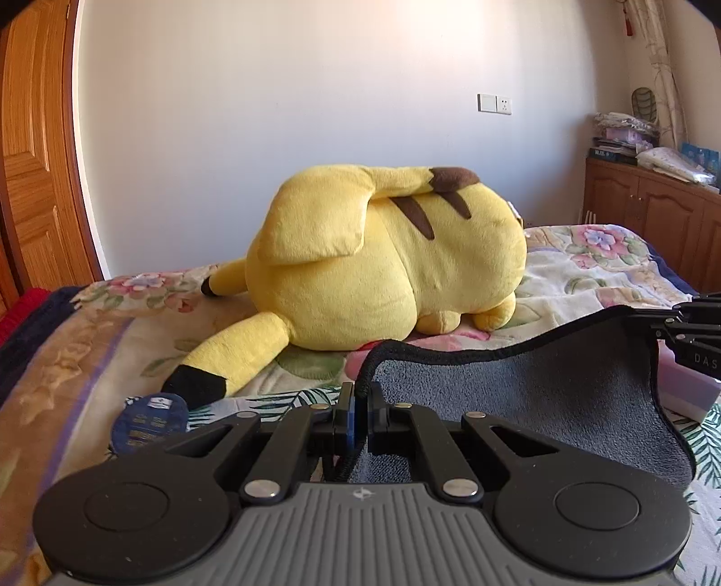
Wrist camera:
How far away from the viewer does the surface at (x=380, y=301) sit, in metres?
Somewhere near 0.376 metres.
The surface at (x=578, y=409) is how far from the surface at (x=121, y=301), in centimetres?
About 65.9 centimetres apart.
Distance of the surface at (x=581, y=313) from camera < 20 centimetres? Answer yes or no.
no
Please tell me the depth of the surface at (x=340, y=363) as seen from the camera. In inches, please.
The surface at (x=340, y=363) sits about 14.6 inches away.
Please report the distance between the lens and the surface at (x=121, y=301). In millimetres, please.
Roughly 490 millimetres.
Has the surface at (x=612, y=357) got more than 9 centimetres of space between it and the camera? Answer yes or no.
yes
